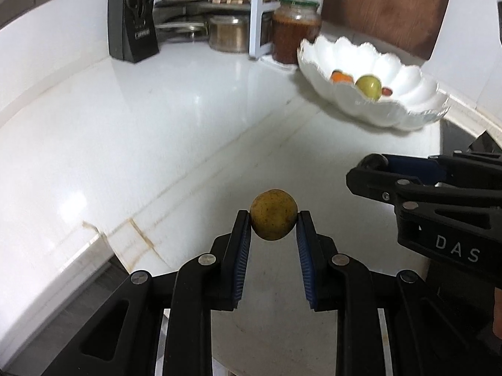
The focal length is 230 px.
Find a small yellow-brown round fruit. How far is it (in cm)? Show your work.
Pixel: (274, 210)
Edges: (273, 189), (273, 240)
Size in pixels = 240 - 189 = 51 px
Actual size ≈ 2.6 cm
Depth = focal length · actual size / size in pixels = 230 · 2.6 / 51 = 11.7 cm
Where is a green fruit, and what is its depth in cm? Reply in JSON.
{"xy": [371, 87], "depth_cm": 32.8}
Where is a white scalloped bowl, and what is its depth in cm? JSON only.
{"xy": [416, 103], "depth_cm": 36.7}
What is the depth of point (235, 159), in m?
0.246
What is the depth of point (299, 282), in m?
0.157
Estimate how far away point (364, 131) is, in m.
0.308
